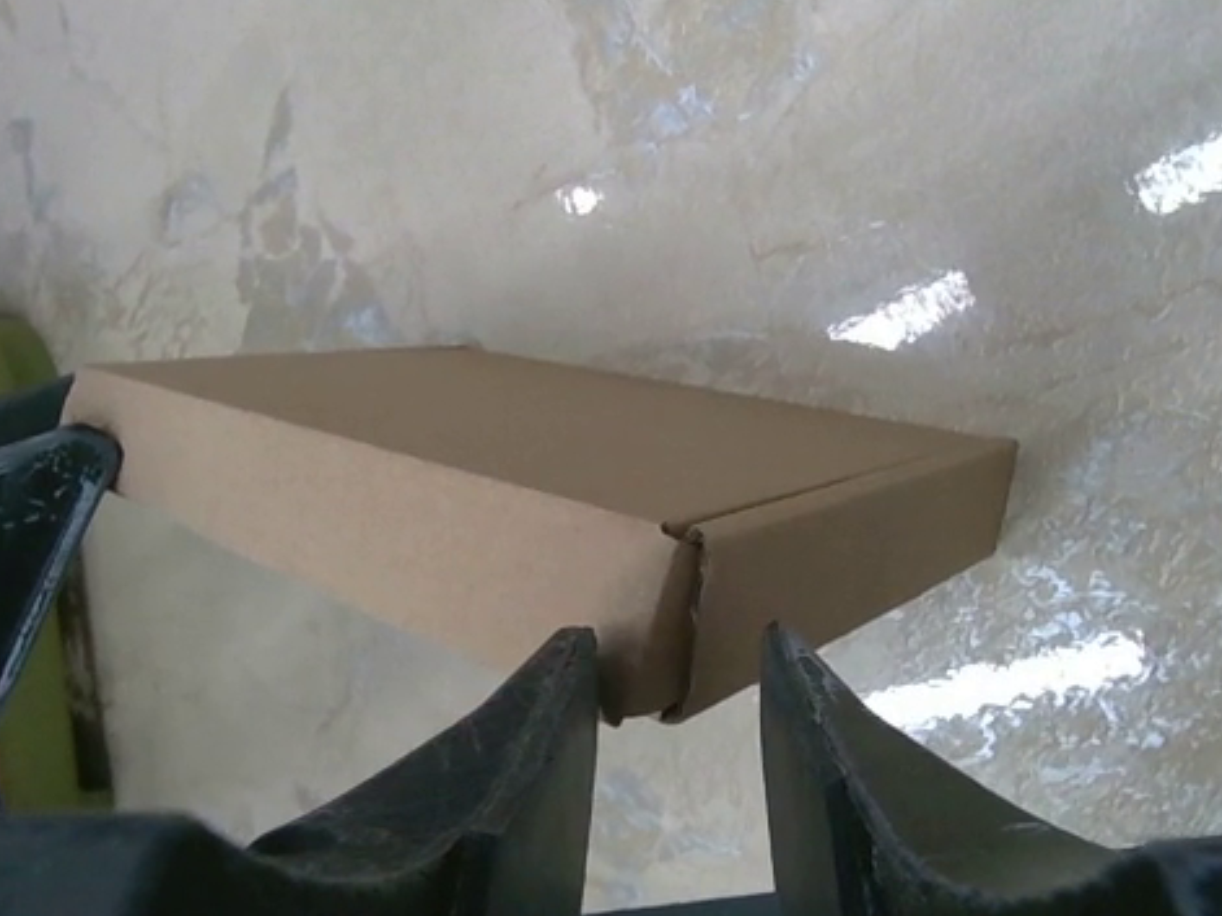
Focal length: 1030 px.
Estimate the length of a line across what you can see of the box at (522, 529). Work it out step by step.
Actual size: about 18.7 cm
Opposite edges: (127, 463), (914, 596)
Size in pixels = sqrt((914 - 127)^2 + (596 - 463)^2) = 798 px
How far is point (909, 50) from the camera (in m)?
0.246
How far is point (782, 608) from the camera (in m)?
0.169
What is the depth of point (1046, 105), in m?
0.230
